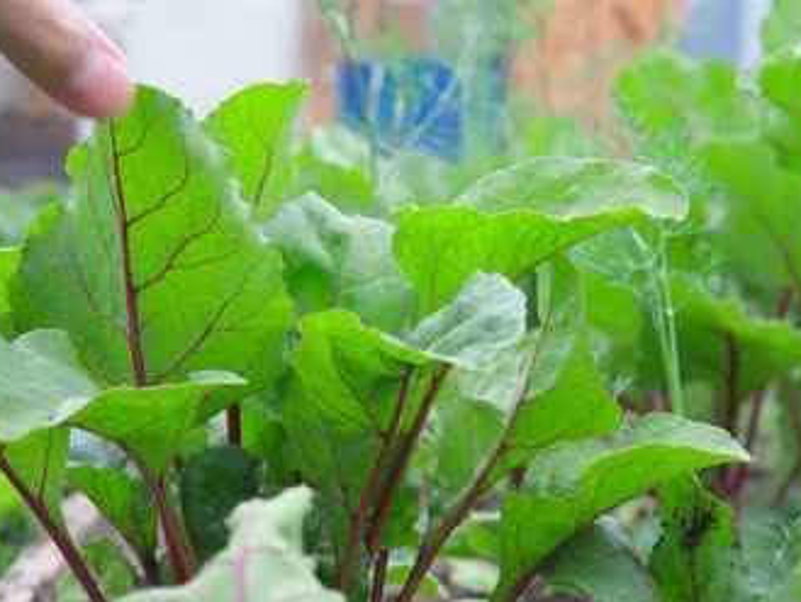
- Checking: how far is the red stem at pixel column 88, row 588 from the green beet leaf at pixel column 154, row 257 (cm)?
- About 13.9 centimeters.
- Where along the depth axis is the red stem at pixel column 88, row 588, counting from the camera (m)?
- About 0.822 meters.
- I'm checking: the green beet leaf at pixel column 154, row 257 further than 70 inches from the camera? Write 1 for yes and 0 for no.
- 0
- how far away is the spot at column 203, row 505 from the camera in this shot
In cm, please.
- About 82.7 centimeters.
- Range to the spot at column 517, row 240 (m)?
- About 0.787 meters.
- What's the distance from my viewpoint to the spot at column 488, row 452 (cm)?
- About 85.5 centimeters.
